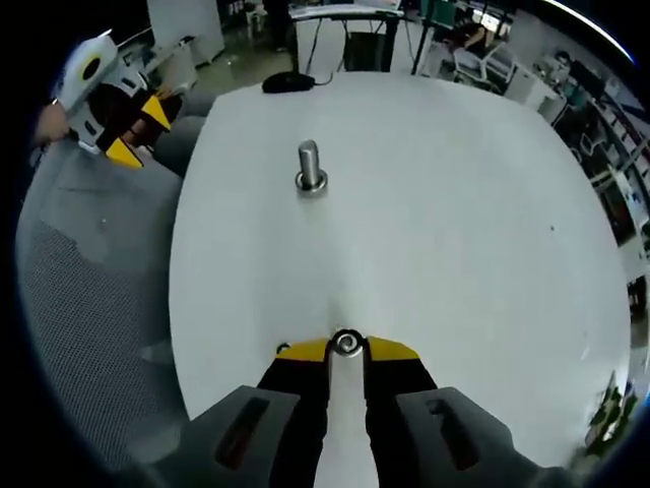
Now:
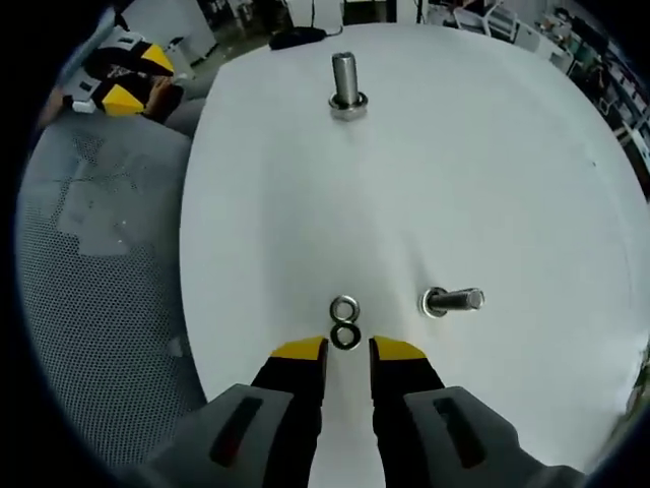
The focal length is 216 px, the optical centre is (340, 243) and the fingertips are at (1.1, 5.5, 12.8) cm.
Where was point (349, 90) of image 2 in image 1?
[312, 175]
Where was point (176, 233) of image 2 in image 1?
[166, 259]
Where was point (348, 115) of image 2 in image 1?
[311, 194]
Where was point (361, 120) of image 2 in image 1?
[322, 198]
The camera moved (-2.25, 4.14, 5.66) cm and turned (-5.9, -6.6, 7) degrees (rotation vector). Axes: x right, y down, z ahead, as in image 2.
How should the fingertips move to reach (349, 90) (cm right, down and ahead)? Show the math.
Same point in image 1: (312, 175)
Lens distortion: too large to triangulate
Depth ≈ 15.3 cm
Right of the camera ≈ 0.8 cm
Down from the camera ≈ -13.2 cm
Offset = (right, down, depth) − fingertips = (0.8, -13.2, 15.3) − (1.1, 5.5, 12.8) = (-0.3, -18.7, 2.5) cm
Is that point where the fingertips would close? no
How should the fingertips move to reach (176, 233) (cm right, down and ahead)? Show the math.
Same point in image 1: (166, 259)
Lens distortion: too large to triangulate
Depth ≈ 18.1 cm
Right of the camera ≈ -17.5 cm
Down from the camera ≈ -1.1 cm
Offset = (right, down, depth) − fingertips = (-17.5, -1.1, 18.1) − (1.1, 5.5, 12.8) = (-18.6, -6.6, 5.3) cm
Is that point where the fingertips would close? no
